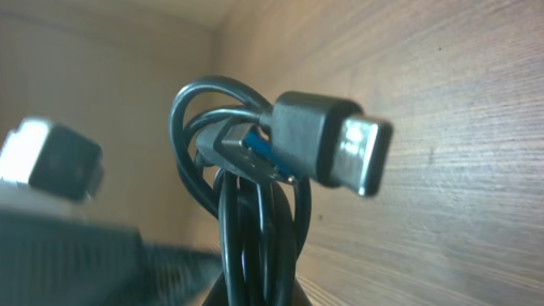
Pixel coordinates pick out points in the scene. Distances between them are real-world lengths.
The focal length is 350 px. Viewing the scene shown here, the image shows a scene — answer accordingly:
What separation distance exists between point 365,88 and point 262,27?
332 millimetres

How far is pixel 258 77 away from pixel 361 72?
27.0 centimetres

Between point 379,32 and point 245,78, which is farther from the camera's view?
point 245,78

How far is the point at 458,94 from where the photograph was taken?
0.788ft

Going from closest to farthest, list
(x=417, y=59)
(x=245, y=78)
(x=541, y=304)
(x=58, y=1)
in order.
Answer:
(x=541, y=304) → (x=417, y=59) → (x=245, y=78) → (x=58, y=1)

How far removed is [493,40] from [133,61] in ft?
2.64

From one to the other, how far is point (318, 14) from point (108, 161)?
623mm

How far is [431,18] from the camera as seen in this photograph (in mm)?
274

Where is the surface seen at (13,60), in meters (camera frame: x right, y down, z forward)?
(-0.584, -0.209, 0.762)

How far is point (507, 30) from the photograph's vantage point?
0.715ft

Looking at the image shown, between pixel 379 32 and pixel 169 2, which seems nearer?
pixel 379 32

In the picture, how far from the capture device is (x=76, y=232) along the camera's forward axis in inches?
5.24

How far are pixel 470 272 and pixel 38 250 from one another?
0.751 feet

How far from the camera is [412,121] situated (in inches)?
10.74

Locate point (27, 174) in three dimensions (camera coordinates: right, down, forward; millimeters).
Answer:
(-132, 12, 182)

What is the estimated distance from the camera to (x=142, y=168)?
842 mm

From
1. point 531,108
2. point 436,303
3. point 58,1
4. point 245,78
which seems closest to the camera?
point 531,108

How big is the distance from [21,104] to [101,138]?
182mm

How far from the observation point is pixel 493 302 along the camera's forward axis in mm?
197

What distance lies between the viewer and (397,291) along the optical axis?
257 millimetres

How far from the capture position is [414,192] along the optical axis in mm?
259

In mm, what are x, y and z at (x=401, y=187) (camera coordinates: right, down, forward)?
(100, 27, 271)

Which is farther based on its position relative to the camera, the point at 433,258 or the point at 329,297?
the point at 329,297
